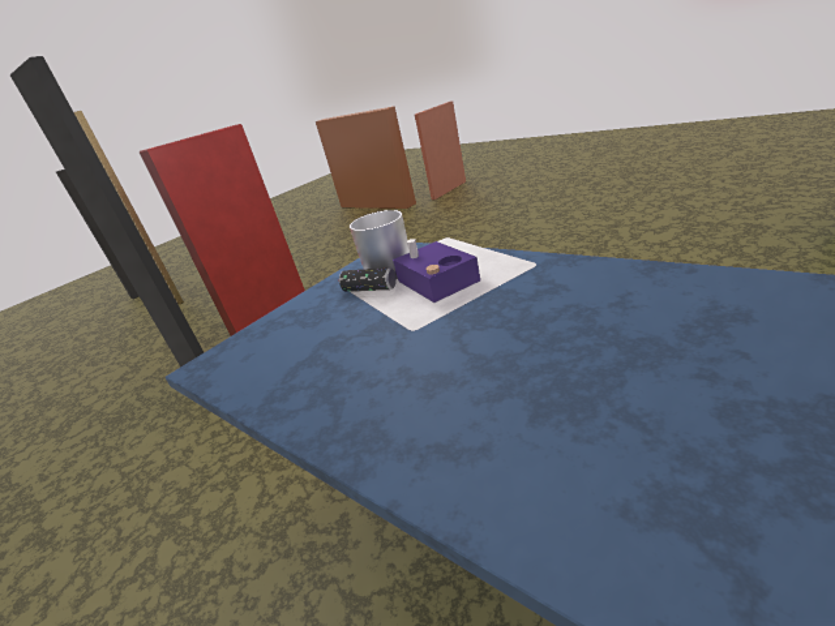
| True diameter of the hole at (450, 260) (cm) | 5 |
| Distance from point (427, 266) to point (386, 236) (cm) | 14 |
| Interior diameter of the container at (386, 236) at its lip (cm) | 13 |
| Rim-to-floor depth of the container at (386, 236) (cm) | 14 |
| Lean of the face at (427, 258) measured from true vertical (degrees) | 87 |
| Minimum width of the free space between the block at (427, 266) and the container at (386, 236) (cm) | 1 |
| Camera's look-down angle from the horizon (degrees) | 28 |
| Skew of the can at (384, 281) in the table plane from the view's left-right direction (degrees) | 19 |
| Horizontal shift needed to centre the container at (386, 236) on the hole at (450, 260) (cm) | 22 |
